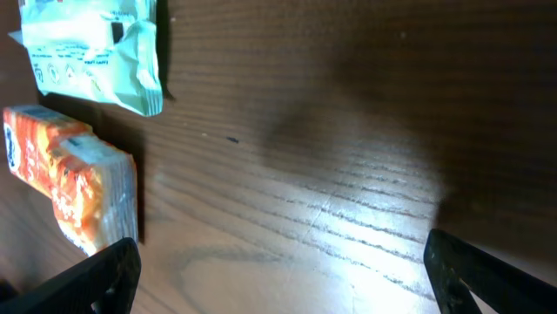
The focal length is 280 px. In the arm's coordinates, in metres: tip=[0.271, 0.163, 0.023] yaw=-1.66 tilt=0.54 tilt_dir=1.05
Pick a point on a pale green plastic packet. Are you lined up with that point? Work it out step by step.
Pale green plastic packet: pixel (88, 38)
Spot straight below the gripper: (314, 220)
Error right in the image ≈ -0.109 m
Error up in the image ≈ 0.080 m
Image right, in the arm's axes = (cos(yaw), sin(yaw)) = (cos(-1.66), sin(-1.66)) = (-0.089, -0.996)
Image up, in the arm's axes = (-sin(yaw), cos(yaw)) = (0.996, -0.089)
Move = error right × image right + error up × image up = -0.109 × (-0.089, -0.996) + 0.080 × (0.996, -0.089) = (0.089, 0.101) m
New position = tip + move = (0.271, 0.163) + (0.089, 0.101) = (0.360, 0.264) m
Distance to move = √(0.089² + 0.101²) = 0.135 m
Lined up (within 0.02 m)? 0.135 ≥ 0.02, so no
